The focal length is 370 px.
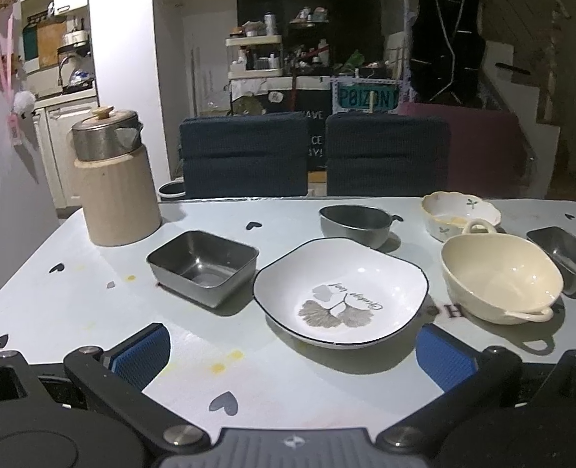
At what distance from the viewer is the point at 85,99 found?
2086 millimetres

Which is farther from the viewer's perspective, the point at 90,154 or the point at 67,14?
the point at 67,14

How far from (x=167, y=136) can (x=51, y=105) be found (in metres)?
0.930

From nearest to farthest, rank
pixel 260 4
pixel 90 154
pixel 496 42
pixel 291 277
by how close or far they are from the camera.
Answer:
pixel 291 277 < pixel 90 154 < pixel 496 42 < pixel 260 4

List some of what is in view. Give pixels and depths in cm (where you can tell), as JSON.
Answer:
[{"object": "metal lid", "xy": [108, 137], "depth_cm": 54.3}, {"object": "steel rectangular dish", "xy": [203, 267], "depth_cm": 54.9}, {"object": "cream two-handled bowl", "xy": [500, 277], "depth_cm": 48.4}, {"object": "pale blue table", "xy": [69, 315], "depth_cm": 44.7}, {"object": "dark metal bowl", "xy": [356, 223]}, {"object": "white square plate", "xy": [341, 292], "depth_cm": 48.3}]

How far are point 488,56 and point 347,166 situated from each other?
151.9cm

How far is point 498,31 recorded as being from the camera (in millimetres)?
1747

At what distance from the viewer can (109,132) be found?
0.541m

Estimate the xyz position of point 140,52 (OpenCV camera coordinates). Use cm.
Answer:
(-88.3, -108.2, 191.2)

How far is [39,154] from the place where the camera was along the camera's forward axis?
110.2 centimetres

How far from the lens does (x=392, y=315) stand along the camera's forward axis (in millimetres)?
437

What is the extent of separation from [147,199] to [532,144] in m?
2.431

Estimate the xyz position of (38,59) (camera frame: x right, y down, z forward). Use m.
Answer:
(-2.058, -1.446, 2.322)

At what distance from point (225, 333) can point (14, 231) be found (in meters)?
0.996

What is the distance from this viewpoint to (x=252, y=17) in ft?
7.128

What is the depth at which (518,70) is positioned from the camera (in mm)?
1824

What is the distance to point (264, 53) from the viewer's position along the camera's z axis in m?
2.077

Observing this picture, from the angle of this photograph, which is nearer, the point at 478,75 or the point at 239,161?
the point at 239,161
